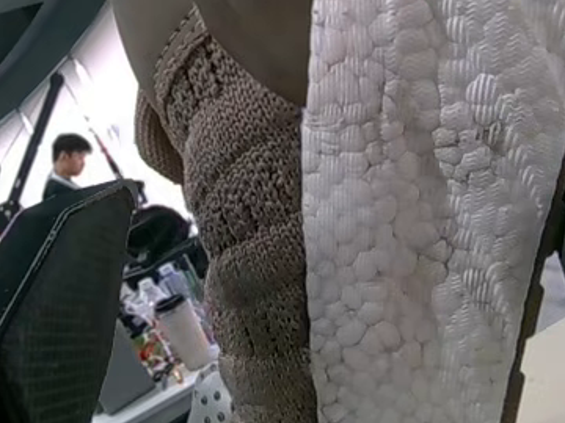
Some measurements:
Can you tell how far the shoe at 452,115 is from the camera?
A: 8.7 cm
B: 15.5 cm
A
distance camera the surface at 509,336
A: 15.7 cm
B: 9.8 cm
B
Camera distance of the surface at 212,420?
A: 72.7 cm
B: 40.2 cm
B
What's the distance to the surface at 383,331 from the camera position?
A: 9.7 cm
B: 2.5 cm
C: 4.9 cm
A
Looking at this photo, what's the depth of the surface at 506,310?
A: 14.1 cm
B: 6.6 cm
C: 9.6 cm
C
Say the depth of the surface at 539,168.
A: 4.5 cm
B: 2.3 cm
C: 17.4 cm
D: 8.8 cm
D
